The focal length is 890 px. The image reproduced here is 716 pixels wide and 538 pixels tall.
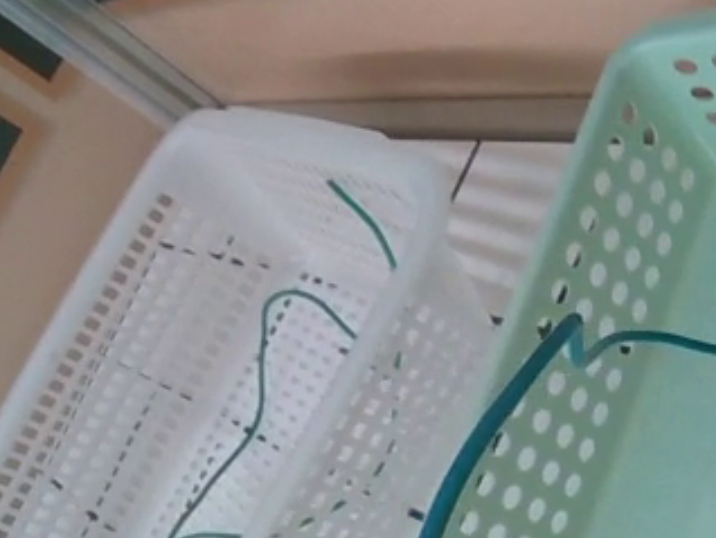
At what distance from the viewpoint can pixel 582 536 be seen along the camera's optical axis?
0.33 meters

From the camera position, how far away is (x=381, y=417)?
351 millimetres

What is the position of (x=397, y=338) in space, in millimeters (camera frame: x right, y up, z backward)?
(15, -27, -338)

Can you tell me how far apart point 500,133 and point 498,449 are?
24.6 centimetres

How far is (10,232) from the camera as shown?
2.397 feet

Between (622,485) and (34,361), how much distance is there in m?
0.34

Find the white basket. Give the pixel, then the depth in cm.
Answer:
(55, 489), 53.1 cm

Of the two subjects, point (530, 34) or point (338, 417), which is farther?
point (530, 34)

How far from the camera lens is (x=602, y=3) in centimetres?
40.7

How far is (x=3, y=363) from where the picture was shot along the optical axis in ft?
2.41

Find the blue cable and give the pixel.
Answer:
[428,523]

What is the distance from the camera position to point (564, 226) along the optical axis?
0.32m

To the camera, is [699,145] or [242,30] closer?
[699,145]

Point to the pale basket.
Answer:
(640, 129)

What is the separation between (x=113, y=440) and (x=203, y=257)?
0.13 meters

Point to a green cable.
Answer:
(257,415)

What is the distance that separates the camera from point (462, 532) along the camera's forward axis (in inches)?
11.53

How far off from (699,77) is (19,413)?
1.302ft

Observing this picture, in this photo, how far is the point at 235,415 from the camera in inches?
20.95

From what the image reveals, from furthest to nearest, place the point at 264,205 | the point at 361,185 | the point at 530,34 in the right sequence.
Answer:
the point at 264,205 > the point at 530,34 > the point at 361,185

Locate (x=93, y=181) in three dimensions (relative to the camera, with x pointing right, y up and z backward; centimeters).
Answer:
(-22.3, 7.2, -76.7)
